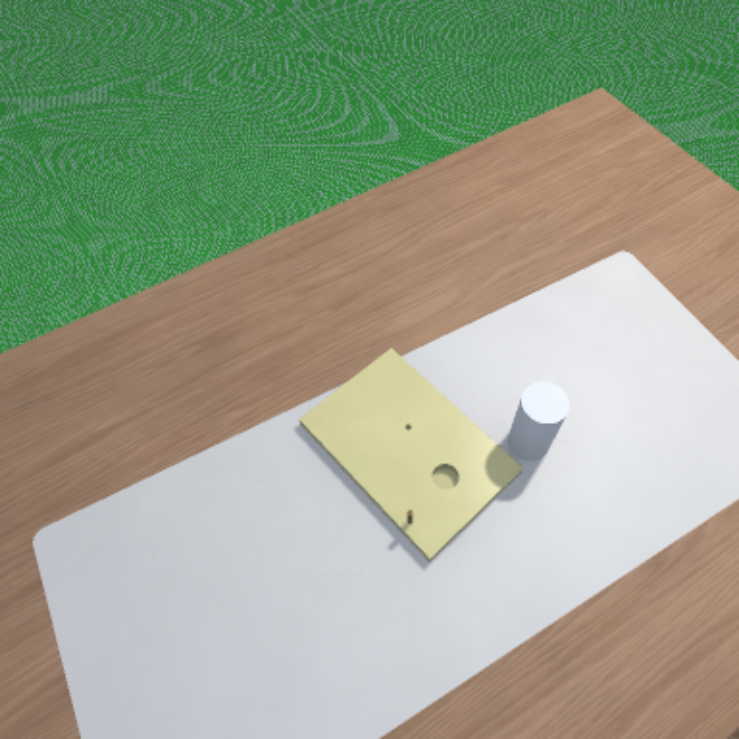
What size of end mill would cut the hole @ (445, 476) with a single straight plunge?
21 millimeters.
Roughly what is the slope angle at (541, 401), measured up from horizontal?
0 degrees.
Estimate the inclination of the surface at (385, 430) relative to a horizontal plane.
0 degrees.
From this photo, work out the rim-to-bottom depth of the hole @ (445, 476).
9 millimeters.
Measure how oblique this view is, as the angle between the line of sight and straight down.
31 degrees.
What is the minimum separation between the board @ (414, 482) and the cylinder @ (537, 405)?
7 millimeters.
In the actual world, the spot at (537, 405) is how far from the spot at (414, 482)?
109 millimeters.
